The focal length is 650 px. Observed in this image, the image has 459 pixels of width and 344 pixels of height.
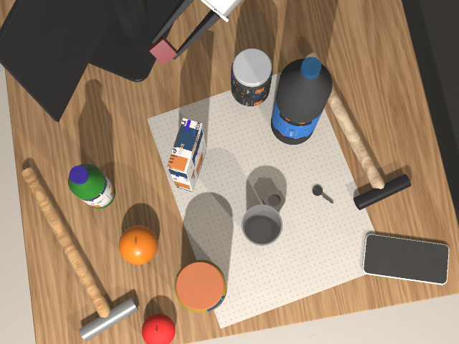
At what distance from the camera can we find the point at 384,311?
2128 millimetres

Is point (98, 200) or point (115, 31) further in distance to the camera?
point (115, 31)

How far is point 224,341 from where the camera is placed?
83.10 inches

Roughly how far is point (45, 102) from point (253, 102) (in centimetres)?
40.0

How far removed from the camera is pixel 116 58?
1.31 meters

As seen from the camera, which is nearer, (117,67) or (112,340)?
(112,340)

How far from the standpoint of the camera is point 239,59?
1.18 m

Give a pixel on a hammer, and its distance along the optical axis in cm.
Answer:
(363,157), 124.8 cm

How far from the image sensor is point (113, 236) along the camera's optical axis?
124.4cm

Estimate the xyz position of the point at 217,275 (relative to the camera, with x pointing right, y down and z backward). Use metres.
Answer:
(-0.020, 0.174, -1.088)

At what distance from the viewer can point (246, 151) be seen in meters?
1.28

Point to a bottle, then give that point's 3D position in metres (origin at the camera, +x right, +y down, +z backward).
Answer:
(91, 185), at (-0.238, 0.024, -1.116)

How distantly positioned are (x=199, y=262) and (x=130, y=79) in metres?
0.42

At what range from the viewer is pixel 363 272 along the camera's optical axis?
1.22 m

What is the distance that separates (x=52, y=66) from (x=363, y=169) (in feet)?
1.99

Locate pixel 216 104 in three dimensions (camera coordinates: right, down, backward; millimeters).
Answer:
(-27, -136, -1298)

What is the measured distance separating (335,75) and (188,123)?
0.38 m

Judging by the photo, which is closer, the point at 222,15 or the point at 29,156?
the point at 222,15

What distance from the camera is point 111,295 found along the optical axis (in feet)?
4.01
